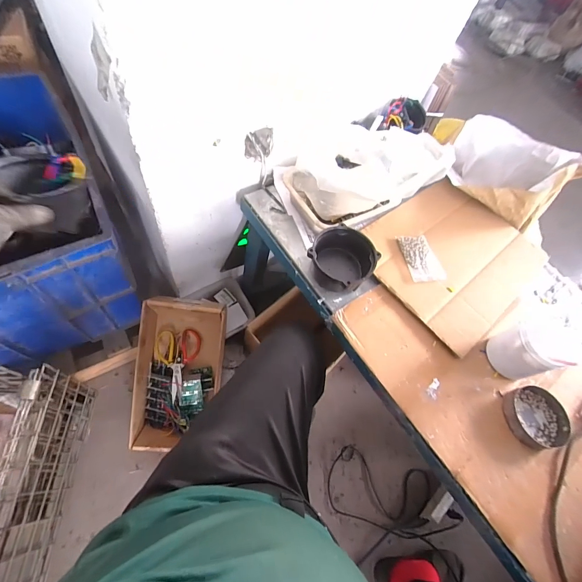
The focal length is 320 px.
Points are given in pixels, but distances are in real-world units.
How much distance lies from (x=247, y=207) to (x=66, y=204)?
1.155 ft

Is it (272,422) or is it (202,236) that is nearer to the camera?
(272,422)

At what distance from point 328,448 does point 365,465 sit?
132 mm

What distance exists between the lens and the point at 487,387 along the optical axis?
614 mm

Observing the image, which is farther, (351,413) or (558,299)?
(351,413)

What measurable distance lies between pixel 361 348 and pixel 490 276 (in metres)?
0.396

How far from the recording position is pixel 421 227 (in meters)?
0.795

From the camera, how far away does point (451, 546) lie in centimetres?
95.5

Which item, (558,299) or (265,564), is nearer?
(265,564)

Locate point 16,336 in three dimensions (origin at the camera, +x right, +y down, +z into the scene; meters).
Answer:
(-0.627, 0.103, 0.731)

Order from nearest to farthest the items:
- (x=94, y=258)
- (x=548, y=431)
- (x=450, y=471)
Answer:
(x=450, y=471), (x=548, y=431), (x=94, y=258)

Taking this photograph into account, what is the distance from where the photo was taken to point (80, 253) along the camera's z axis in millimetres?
660

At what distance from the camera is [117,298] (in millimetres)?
856

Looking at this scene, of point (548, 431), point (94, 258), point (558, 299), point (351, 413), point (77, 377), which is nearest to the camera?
point (548, 431)

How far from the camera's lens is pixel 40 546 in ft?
2.098

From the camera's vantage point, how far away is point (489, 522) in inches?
19.82

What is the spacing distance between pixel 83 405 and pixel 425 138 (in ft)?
3.124

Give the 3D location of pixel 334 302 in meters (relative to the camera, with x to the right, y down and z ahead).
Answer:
(0.090, 0.024, 0.650)

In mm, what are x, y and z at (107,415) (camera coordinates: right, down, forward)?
(-567, 384, 988)

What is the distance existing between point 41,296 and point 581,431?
1.110 metres

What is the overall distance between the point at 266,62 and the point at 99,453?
3.826 feet

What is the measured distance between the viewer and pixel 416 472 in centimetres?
102.6

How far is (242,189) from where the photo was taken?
0.781 meters
